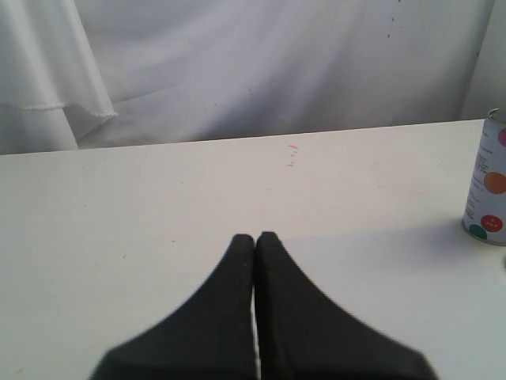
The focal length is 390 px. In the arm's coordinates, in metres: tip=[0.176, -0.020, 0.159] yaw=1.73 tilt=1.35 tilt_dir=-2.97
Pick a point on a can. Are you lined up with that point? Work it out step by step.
Can: at (484, 219)
Where the gripper would land if lowered straight down: below the image
Error right in the image ~ 0.235 m
Error up in the image ~ 0.237 m
Image right, in the arm's axes = (cos(yaw), sin(yaw)) = (cos(1.73), sin(1.73)) = (-0.159, 0.987)
Image up, in the arm's axes = (-sin(yaw), cos(yaw)) = (-0.987, -0.159)
Move = error right * image right + error up * image up = 0.235 * (-0.159, 0.987) + 0.237 * (-0.987, -0.159) = (-0.271, 0.194) m
Target = tip + move = (0.176, -0.020) + (-0.271, 0.194) = (-0.095, 0.174) m
Distance to move = sqrt((-0.271)**2 + 0.194**2) = 0.333 m
Lined up (within 0.02 m)? 0.333 >= 0.02, so no
